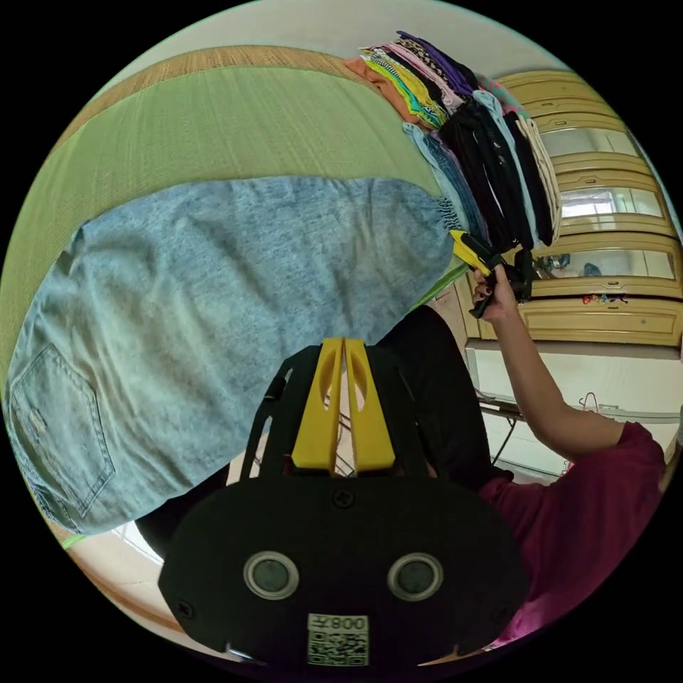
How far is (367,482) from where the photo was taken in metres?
0.05

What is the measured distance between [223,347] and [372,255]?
0.42 m

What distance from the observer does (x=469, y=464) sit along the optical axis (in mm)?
472

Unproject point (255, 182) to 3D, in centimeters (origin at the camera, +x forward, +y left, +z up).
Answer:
(32.6, 19.8, 37.0)

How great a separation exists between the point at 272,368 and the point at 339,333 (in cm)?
17.2

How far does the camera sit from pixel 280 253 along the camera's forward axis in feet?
1.26

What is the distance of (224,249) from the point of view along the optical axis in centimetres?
32.7

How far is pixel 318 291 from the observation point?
1.420 feet

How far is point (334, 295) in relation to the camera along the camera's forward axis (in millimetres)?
452

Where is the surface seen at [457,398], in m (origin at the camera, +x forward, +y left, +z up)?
(0.555, -0.351, -0.153)

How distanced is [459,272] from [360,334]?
1.994 feet

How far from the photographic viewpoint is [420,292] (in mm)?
601

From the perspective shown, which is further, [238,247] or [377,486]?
[238,247]

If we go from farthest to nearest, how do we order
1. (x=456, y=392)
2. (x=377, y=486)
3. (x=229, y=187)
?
1. (x=456, y=392)
2. (x=229, y=187)
3. (x=377, y=486)

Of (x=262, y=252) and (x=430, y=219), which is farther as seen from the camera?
(x=430, y=219)

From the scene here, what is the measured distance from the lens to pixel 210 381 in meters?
0.33

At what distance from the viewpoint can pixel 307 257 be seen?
41.2cm

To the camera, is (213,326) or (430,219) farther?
(430,219)

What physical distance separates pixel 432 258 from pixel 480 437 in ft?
2.05

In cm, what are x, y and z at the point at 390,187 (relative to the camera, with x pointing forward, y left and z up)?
(51.4, -14.9, 52.2)

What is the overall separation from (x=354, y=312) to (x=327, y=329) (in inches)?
3.30

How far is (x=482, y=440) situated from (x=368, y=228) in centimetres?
72.0

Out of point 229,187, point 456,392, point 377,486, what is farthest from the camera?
point 456,392
